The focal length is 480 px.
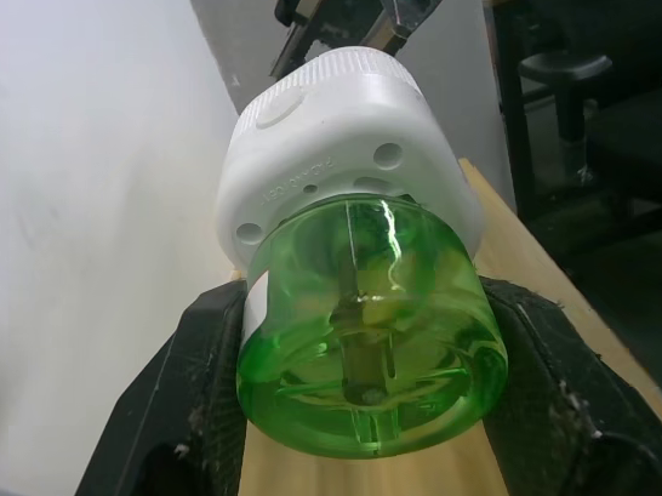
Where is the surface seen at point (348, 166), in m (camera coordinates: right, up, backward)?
(0.003, 0.014, -0.086)

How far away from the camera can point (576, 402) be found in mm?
61

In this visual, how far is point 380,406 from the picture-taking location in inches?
3.03

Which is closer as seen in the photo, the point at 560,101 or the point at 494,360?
the point at 494,360

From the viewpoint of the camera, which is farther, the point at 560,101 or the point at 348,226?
the point at 560,101

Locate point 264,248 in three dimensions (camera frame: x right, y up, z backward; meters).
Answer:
(-0.012, 0.000, -0.084)

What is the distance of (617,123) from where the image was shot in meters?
0.923

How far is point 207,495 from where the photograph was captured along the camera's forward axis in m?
0.061

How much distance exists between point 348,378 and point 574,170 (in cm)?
106.6

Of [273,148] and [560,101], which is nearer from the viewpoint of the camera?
[273,148]

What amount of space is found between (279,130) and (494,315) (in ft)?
0.167

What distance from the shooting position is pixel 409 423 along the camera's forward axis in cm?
7.9

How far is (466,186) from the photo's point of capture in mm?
96

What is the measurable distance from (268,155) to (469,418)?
5.7 centimetres

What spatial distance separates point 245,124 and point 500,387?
0.243ft

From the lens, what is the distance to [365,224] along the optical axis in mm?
76

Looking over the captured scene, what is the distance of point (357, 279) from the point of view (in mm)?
68

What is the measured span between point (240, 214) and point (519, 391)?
57 mm

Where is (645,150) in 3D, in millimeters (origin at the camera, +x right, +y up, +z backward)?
(560, 173, -855)

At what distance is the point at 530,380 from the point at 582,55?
100.8cm

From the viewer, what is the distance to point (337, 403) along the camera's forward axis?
76 millimetres
